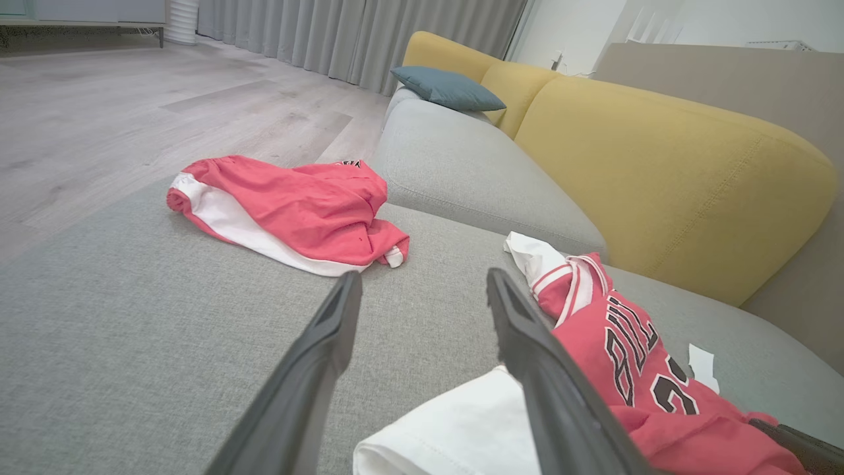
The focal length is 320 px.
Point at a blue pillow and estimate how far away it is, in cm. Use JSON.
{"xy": [440, 86], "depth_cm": 154.6}
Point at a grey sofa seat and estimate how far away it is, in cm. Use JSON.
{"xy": [461, 175], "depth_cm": 68.8}
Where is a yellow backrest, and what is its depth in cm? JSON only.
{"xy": [701, 189], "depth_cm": 60.2}
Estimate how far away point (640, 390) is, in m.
0.25
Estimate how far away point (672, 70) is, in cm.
113.2
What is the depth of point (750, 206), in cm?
57.6
